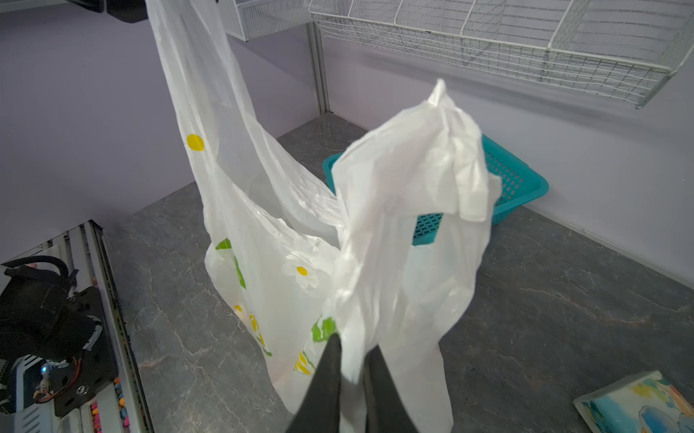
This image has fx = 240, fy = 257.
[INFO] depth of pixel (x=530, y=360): 34.6cm
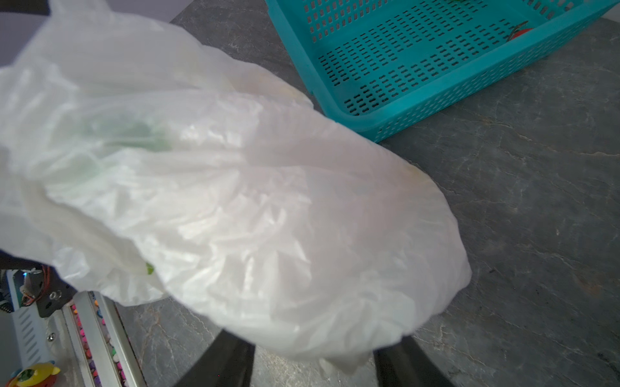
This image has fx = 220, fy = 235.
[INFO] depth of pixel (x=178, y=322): 27.2cm
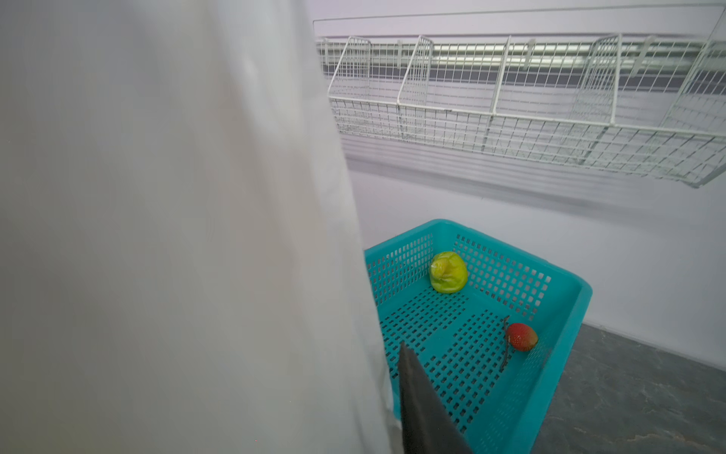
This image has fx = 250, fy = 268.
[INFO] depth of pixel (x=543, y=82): 39.0cm
